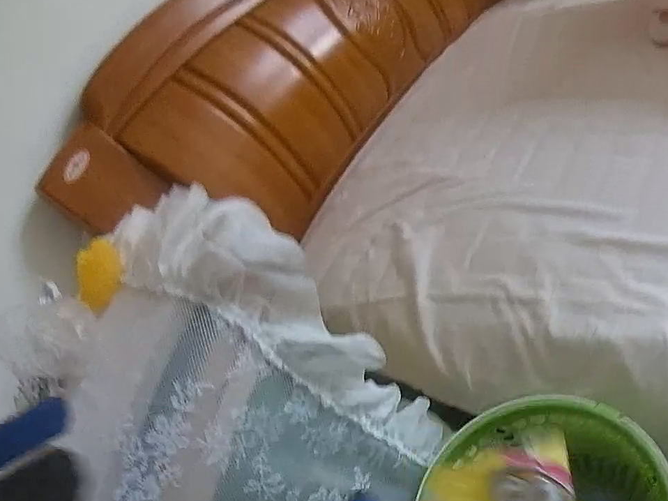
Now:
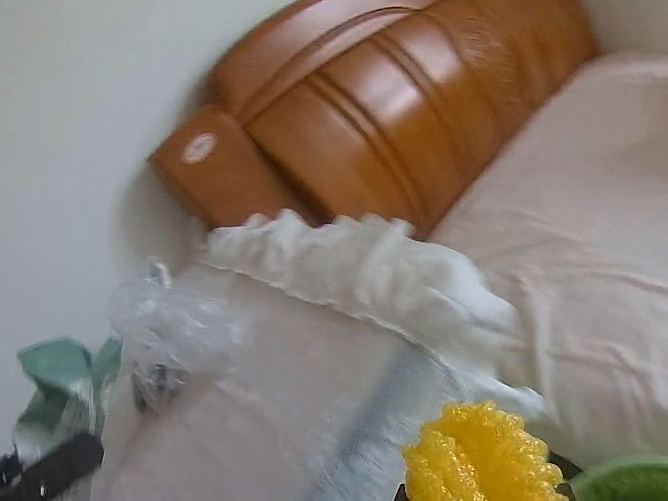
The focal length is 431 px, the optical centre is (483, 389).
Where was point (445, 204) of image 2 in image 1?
[334, 169]
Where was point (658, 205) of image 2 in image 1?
[552, 126]
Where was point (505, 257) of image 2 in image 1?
[388, 207]
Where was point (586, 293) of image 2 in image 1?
[469, 228]
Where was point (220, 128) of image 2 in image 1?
[94, 142]
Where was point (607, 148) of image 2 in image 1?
[500, 82]
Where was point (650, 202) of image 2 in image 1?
[543, 124]
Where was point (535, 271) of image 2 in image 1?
[417, 216]
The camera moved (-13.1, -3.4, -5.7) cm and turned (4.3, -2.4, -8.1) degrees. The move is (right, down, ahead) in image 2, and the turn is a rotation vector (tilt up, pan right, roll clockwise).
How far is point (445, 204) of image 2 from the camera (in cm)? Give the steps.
Match in image 1: (334, 169)
Lens distortion: too large to triangulate
Depth by eye: about 88.3 cm
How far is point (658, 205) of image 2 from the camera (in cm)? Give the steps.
Match in image 1: (552, 126)
Lens distortion: too large to triangulate
Depth by eye: about 74.1 cm
